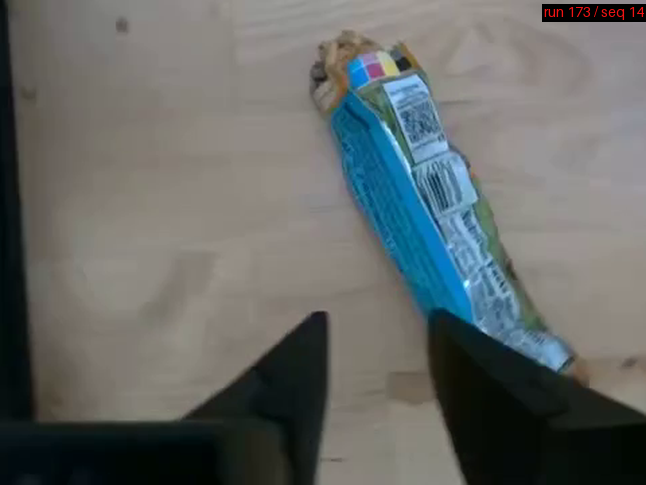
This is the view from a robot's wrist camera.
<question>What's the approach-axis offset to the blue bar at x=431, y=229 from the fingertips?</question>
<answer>3.2 centimeters.</answer>
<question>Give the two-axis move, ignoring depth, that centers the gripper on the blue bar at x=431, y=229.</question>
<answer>Right: 1.9 centimeters; up: 1.5 centimeters.</answer>
